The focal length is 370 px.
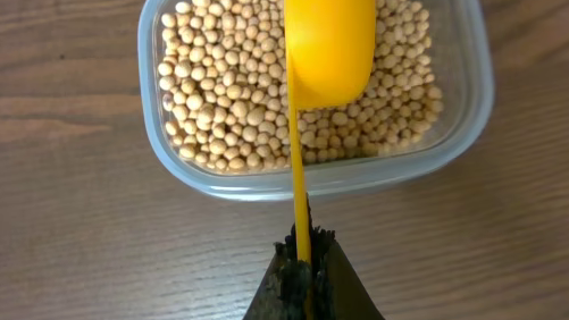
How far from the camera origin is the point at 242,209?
0.781ft

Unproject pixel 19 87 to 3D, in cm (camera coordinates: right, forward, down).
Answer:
(-17.6, 24.9, -4.8)

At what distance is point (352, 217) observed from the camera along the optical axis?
234 mm

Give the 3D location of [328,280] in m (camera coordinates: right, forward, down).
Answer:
(0.009, 0.071, 0.023)

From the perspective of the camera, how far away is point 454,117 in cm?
17.3

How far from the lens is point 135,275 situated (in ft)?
0.782

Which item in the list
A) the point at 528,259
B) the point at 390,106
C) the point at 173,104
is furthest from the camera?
the point at 528,259

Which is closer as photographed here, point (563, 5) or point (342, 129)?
point (342, 129)

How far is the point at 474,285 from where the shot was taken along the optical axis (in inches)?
8.99

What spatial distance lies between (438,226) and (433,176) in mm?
32

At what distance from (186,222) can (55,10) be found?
17.1 cm

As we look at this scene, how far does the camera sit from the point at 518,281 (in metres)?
0.227

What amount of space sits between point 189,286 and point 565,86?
0.908ft

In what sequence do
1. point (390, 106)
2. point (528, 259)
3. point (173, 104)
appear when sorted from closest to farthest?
point (173, 104)
point (390, 106)
point (528, 259)

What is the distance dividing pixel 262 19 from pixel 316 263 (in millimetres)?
140

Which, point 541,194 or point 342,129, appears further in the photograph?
point 541,194

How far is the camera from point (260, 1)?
7.36 inches

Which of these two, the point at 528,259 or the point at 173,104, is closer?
the point at 173,104

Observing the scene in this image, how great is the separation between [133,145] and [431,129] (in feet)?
0.600

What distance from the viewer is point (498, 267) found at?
8.98 inches

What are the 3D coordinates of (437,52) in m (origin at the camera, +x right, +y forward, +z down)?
(0.082, 0.190, -0.057)

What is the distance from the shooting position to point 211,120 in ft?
0.568

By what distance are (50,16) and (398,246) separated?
0.911 ft
